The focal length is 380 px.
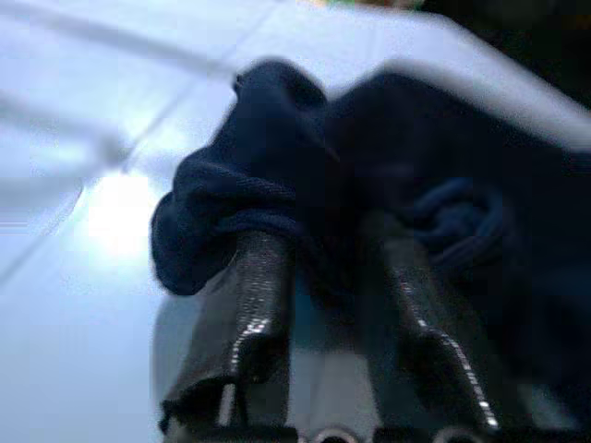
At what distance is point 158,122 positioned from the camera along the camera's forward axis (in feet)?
0.604

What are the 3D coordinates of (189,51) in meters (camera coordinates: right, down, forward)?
(-0.069, -0.110, 0.246)

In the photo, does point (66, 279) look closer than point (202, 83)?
Yes

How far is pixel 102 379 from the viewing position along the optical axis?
3.91 inches

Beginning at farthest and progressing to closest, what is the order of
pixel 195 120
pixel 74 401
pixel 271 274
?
pixel 195 120 → pixel 74 401 → pixel 271 274

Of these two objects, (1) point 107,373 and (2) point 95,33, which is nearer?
(1) point 107,373

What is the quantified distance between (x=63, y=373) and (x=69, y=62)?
0.540 ft

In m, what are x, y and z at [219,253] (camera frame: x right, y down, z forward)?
(-0.018, 0.008, 0.088)

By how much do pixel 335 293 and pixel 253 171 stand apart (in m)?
0.035

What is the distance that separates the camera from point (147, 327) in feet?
0.364

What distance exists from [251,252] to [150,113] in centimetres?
14.7

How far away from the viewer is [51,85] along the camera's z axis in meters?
0.176

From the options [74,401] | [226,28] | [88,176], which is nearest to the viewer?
[74,401]

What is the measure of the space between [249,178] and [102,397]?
69 millimetres

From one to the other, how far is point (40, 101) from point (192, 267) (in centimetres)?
12.8

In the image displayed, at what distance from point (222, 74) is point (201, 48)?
3.2cm

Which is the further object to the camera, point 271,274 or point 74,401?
point 74,401

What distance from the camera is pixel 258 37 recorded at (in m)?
0.307

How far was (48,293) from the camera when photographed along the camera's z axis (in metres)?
0.110

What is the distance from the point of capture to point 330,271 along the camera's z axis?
8.6 cm

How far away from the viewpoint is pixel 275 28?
336 millimetres

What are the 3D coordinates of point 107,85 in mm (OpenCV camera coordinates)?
(-95, -68, 191)

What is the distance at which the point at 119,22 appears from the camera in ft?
0.790
